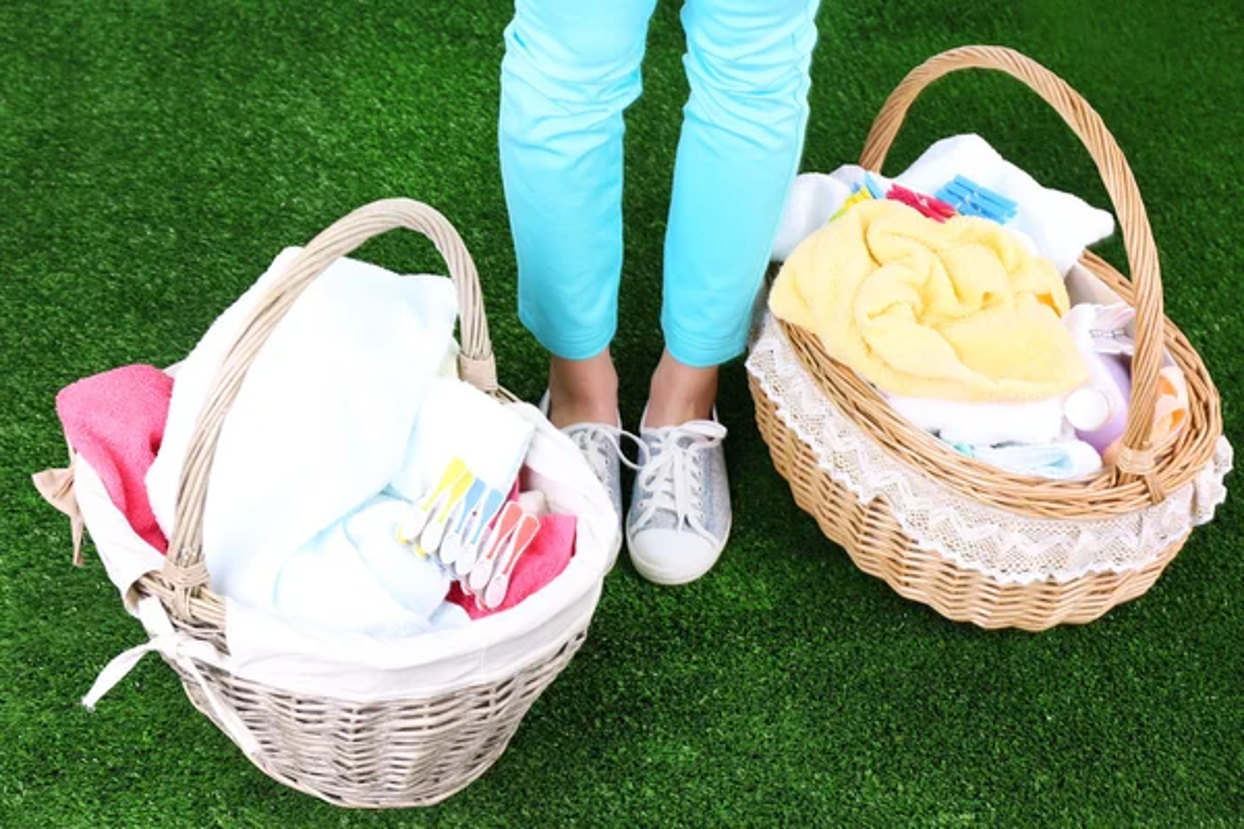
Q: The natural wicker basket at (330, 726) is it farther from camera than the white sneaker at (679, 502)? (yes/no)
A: No
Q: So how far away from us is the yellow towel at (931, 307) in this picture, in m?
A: Roughly 1.77 m
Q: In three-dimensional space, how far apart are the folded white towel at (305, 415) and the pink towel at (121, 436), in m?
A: Roughly 0.15 m
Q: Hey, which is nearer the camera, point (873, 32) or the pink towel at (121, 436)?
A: The pink towel at (121, 436)
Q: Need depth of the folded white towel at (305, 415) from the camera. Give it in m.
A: Roughly 1.62 m
